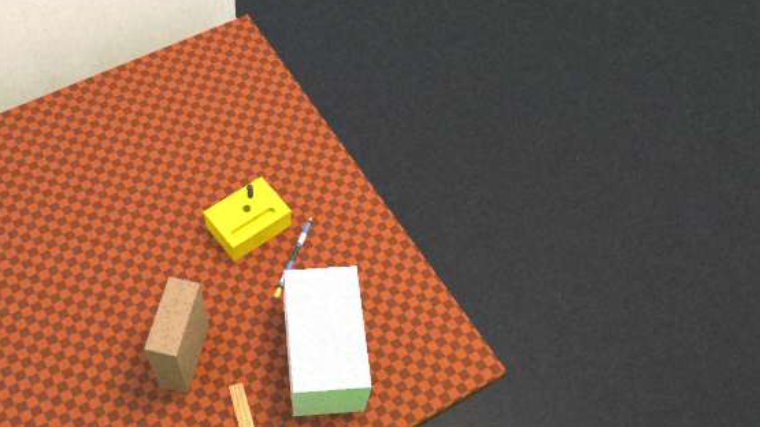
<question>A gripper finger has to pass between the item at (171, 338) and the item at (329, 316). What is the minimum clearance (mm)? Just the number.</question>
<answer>103</answer>
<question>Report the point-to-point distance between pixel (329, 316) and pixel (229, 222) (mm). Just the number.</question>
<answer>221</answer>
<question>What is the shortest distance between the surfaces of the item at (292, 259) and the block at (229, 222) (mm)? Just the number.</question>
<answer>20</answer>
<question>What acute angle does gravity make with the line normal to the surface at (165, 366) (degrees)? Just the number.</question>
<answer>90</answer>
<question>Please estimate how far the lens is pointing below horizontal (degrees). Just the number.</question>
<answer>58</answer>
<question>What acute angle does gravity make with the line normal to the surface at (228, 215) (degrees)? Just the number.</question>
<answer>0</answer>
